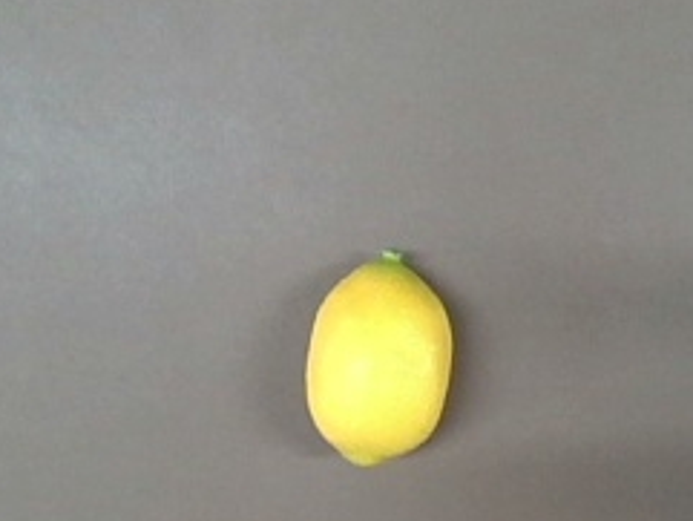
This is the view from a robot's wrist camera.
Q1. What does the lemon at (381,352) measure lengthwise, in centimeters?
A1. about 8.7 cm

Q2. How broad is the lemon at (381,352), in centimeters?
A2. about 6.0 cm

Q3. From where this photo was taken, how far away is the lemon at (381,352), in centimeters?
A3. about 46.4 cm

